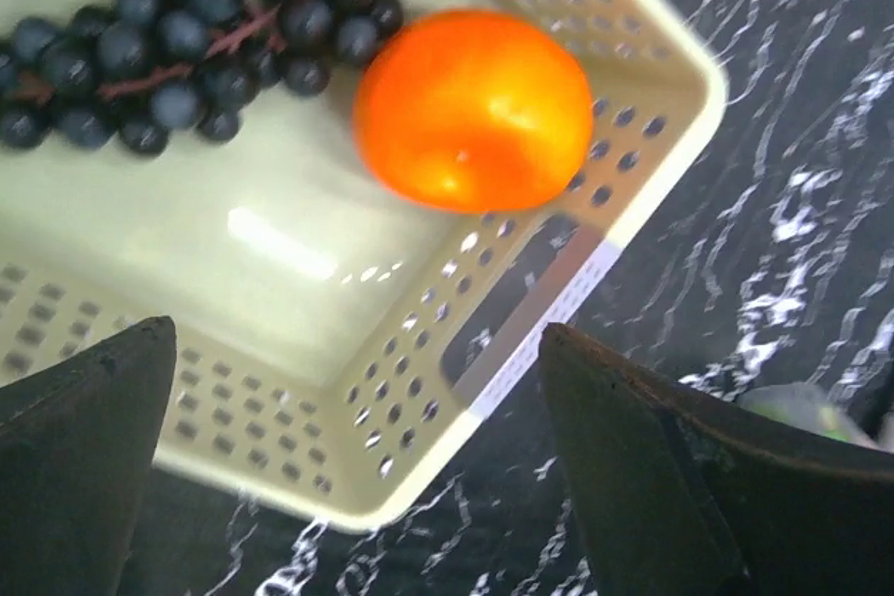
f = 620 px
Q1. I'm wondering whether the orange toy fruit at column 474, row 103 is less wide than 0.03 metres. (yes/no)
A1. No.

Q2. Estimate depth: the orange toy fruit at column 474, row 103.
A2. 0.193 metres.

